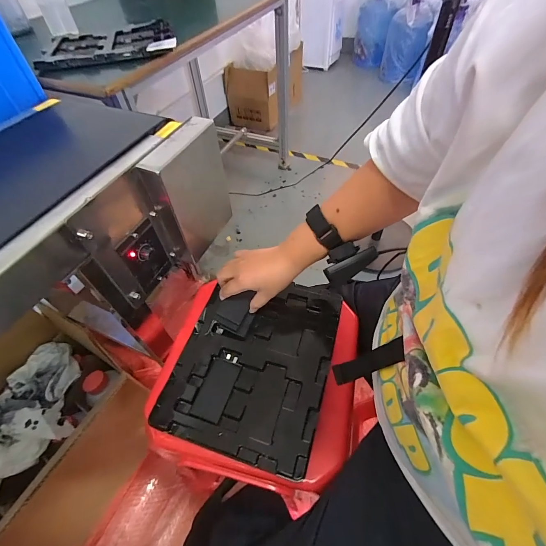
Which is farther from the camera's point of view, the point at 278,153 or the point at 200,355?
the point at 278,153

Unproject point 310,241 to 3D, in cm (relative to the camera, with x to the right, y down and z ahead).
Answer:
(5.0, -4.2, 39.9)

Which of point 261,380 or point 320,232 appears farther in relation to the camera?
point 261,380

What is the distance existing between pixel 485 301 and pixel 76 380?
80.0cm

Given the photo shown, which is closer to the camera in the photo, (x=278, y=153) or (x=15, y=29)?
(x=15, y=29)

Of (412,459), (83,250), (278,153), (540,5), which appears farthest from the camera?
(278,153)

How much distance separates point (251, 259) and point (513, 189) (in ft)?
1.050

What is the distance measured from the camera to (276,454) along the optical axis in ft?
1.243

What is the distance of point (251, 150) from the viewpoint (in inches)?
70.91

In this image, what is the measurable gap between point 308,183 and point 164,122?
1255 millimetres

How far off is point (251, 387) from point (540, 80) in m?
0.423

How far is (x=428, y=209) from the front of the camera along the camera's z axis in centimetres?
24.5

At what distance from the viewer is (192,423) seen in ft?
1.331

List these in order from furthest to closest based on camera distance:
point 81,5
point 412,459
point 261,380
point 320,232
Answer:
point 81,5, point 261,380, point 320,232, point 412,459

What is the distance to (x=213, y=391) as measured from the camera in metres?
0.434

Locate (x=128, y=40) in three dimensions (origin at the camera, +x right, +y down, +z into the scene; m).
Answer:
(-0.331, -0.532, 0.684)

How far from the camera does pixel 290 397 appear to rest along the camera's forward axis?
42.2 centimetres

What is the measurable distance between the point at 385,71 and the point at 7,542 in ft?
9.487

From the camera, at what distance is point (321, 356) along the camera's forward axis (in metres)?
0.453

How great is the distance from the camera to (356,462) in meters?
0.410

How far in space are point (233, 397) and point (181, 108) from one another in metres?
1.633

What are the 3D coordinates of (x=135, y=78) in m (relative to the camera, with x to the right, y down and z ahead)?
(-0.276, -0.391, 0.601)

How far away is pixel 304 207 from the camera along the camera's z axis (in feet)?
4.848
